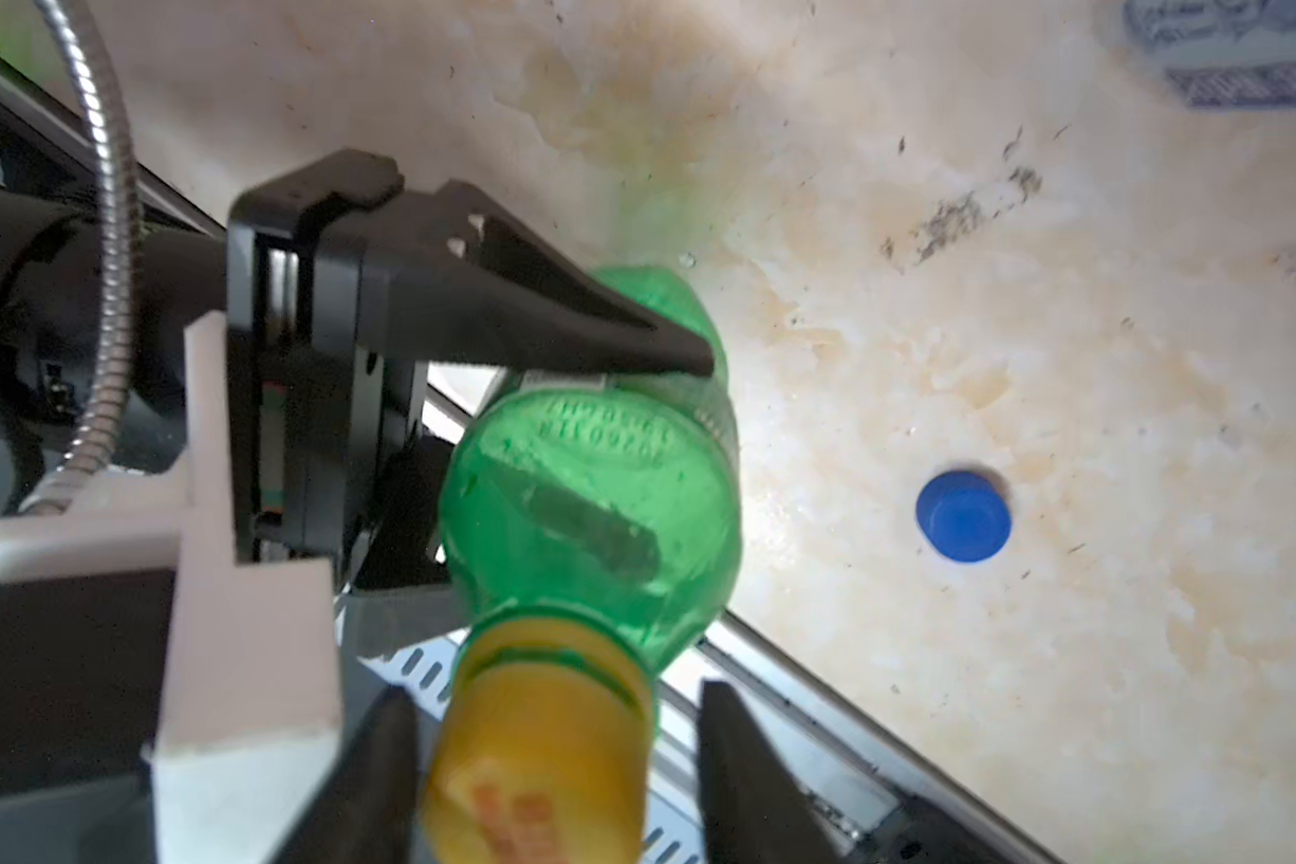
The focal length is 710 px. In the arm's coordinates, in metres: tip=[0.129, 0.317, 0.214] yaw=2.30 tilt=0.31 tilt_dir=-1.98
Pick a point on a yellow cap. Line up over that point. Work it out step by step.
Yellow cap: pixel (538, 789)
Spot straight below the gripper: (563, 738)
Error right in the image ≈ -0.001 m
Error up in the image ≈ 0.001 m
Image right, in the arm's axes = (cos(yaw), sin(yaw)) = (cos(2.30), sin(2.30)) = (-0.666, 0.746)
Image up, in the arm's axes = (-sin(yaw), cos(yaw)) = (-0.746, -0.666)
Move = error right · image right + error up · image up = -0.001 · (-0.666, 0.746) + 0.001 · (-0.746, -0.666) = (0.000, -0.001) m
Goal = tip + move = (0.129, 0.317) + (0.000, -0.001) = (0.129, 0.316) m
Length of the move = √(0.000² + (-0.001)²) = 0.001 m
Lined up before the move (within 0.02 m)? 0.001 < 0.02, so yes
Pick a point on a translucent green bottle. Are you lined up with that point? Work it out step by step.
Translucent green bottle: pixel (591, 498)
Spot straight below the gripper: (563, 738)
Error right in the image ≈ 0.000 m
Error up in the image ≈ 0.016 m
Image right, in the arm's axes = (cos(yaw), sin(yaw)) = (cos(2.30), sin(2.30)) = (-0.666, 0.746)
Image up, in the arm's axes = (-sin(yaw), cos(yaw)) = (-0.746, -0.666)
Move = error right · image right + error up · image up = 0.000 · (-0.666, 0.746) + 0.016 · (-0.746, -0.666) = (-0.012, -0.011) m
Goal = tip + move = (0.129, 0.317) + (-0.012, -0.011) = (0.117, 0.306) m
Length of the move = √((-0.012)² + (-0.011)²) = 0.016 m
Lined up (within 0.02 m)? 0.016 < 0.02, so yes
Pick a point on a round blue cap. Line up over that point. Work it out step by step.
Round blue cap: pixel (961, 514)
Spot straight below the gripper: (563, 738)
Error right in the image ≈ 0.132 m
Error up in the image ≈ -0.049 m (measured in the arm's xy plane; from this camera angle, the point appears above the landing spot)
Image right, in the arm's axes = (cos(yaw), sin(yaw)) = (cos(2.30), sin(2.30)) = (-0.666, 0.746)
Image up, in the arm's axes = (-sin(yaw), cos(yaw)) = (-0.746, -0.666)
Move = error right · image right + error up · image up = 0.132 · (-0.666, 0.746) + (-0.049) · (-0.746, -0.666) = (-0.051, 0.131) m
Goal = tip + move = (0.129, 0.317) + (-0.051, 0.131) = (0.078, 0.448) m
Length of the move = √((-0.051)² + 0.131²) = 0.141 m
Lined up before the move (within 0.02 m)? 0.141 ≥ 0.02, so no
